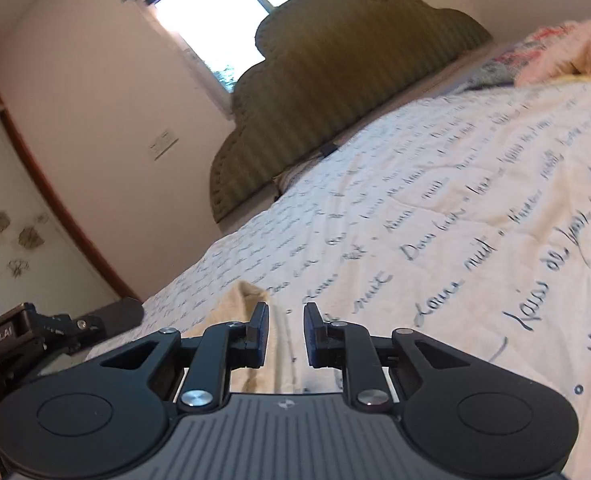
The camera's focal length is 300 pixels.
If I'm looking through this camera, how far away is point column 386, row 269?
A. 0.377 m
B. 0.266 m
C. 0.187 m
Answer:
B. 0.266 m
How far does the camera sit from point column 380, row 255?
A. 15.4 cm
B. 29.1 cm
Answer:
B. 29.1 cm
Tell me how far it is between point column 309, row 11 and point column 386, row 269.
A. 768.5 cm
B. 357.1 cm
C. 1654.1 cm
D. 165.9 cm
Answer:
D. 165.9 cm
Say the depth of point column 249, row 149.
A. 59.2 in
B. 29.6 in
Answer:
A. 59.2 in
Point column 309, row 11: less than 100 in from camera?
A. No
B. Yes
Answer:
B. Yes
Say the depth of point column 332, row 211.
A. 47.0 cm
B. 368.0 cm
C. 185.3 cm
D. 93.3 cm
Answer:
A. 47.0 cm
